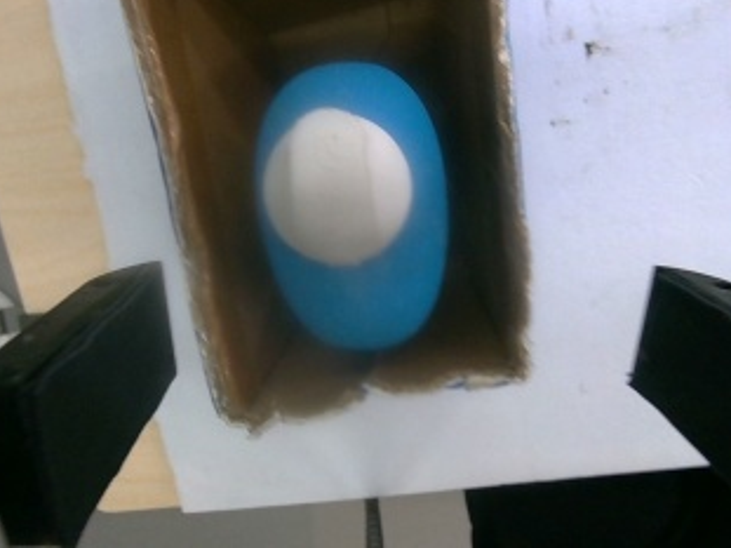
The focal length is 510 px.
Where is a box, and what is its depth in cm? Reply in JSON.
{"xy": [208, 276], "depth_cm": 15.7}
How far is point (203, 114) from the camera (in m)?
0.170
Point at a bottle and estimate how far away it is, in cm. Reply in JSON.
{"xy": [360, 290], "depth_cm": 13.6}
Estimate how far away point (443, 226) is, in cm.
14.2
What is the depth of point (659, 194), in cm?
28.6
